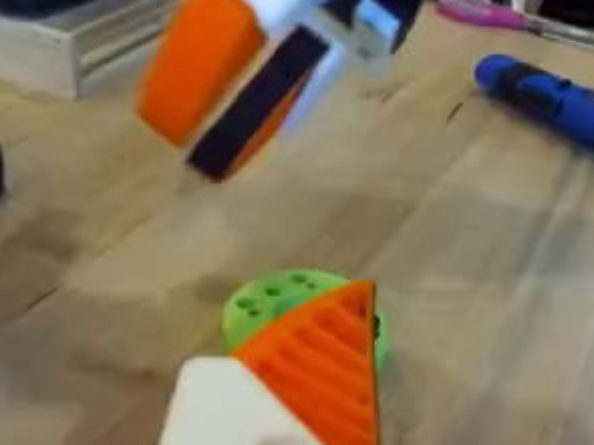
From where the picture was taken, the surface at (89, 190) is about 510 millimetres away.
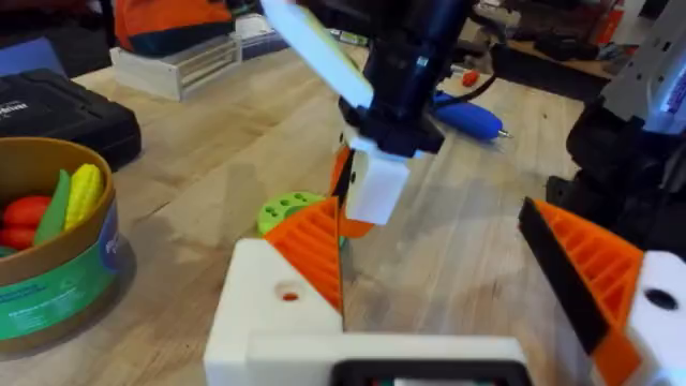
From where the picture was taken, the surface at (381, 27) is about 261 millimetres away.
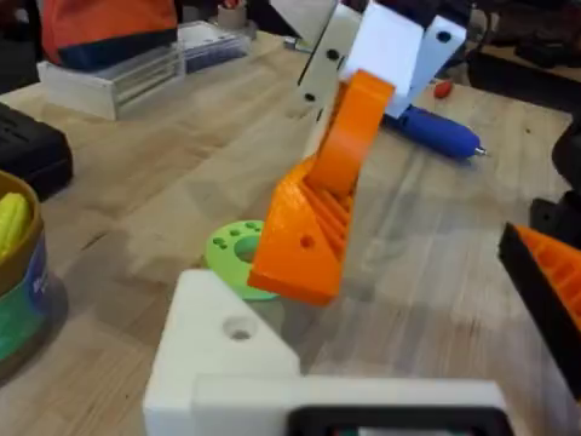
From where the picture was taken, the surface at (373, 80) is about 196 millimetres away.
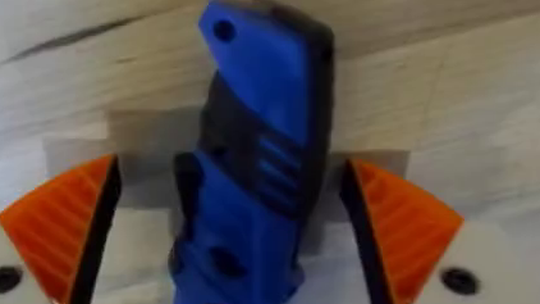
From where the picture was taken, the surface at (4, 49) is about 169 millimetres away.
